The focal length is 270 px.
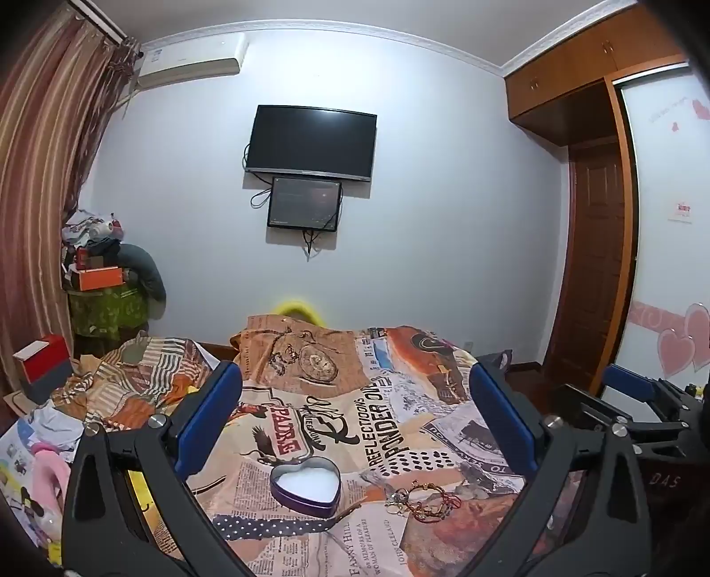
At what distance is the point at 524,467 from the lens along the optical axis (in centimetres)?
6.2

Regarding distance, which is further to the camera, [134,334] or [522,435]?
[134,334]

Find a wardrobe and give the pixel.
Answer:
(595, 248)

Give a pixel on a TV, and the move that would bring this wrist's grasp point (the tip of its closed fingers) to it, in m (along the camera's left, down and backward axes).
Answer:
(310, 142), offset (0.261, -0.865, -1.272)

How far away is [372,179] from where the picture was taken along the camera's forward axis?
5.121ft

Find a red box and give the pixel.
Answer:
(42, 357)

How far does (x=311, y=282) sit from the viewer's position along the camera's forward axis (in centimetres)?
162.1

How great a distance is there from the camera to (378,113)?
4.868 ft

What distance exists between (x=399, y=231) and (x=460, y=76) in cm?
136.9

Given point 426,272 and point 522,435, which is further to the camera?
point 426,272

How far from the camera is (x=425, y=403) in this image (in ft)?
1.868

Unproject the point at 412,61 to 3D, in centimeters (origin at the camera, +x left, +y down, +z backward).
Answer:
(-41.0, -161.1, -143.4)

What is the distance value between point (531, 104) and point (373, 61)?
3.803 ft

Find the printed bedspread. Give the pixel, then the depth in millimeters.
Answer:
(391, 426), 475 millimeters

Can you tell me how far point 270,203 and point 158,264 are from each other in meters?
0.865

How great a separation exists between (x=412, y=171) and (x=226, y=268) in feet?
4.267

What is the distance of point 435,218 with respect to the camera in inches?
65.38

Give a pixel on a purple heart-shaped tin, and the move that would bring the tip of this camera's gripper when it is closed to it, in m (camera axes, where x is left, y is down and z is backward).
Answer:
(306, 486), offset (0.067, 0.241, -0.168)

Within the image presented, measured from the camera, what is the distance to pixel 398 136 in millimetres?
1530

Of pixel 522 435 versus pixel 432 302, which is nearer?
pixel 522 435

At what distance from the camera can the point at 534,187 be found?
5.695 feet

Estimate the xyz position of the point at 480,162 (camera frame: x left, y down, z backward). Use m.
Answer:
(-0.881, -0.872, -1.638)
